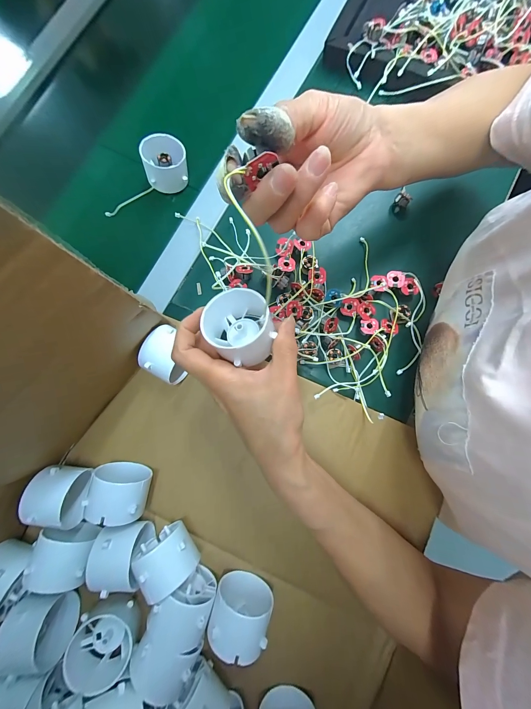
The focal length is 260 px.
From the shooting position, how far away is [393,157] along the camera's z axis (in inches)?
7.21

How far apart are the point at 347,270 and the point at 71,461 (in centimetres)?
36.3

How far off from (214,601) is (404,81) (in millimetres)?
598

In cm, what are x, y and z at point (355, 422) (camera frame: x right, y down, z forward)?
(9.3, 7.1, 27.4)

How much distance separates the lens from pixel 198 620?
8.24 inches

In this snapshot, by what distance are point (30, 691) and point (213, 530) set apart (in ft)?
0.577

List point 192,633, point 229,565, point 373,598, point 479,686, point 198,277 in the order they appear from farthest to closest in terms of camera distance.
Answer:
point 198,277 > point 229,565 > point 192,633 > point 373,598 > point 479,686

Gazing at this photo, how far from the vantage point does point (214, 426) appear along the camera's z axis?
271 millimetres

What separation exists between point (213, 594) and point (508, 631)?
0.665 ft

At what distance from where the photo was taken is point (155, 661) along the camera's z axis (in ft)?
0.655

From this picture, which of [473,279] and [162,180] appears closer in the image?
[473,279]

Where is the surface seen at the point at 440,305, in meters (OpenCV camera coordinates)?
(0.157, -0.043, 0.236)

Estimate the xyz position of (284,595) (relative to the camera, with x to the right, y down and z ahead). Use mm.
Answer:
(18, 227, 249)

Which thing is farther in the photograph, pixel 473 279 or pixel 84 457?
pixel 84 457

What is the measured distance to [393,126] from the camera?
0.177 meters

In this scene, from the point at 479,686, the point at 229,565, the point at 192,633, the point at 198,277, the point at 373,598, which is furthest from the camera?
the point at 198,277

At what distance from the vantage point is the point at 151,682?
0.196 metres

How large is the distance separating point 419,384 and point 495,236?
4.85 inches

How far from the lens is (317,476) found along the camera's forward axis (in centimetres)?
19.9

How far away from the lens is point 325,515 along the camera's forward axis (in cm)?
18.5

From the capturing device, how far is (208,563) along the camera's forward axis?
9.98 inches

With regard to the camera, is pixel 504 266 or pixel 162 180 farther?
pixel 162 180

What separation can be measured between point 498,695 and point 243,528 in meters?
0.193
